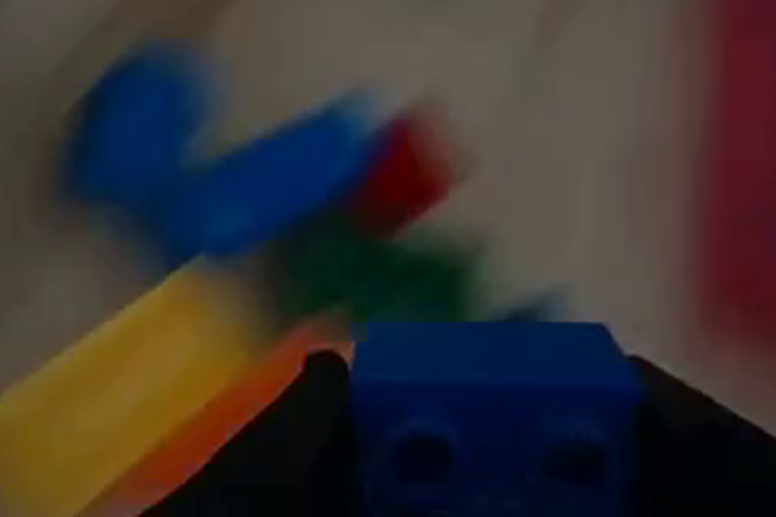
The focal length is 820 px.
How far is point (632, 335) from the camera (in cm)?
35.3
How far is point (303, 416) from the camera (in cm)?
8.5
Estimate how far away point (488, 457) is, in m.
0.09
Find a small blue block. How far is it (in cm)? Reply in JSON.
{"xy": [145, 107], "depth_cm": 20.3}
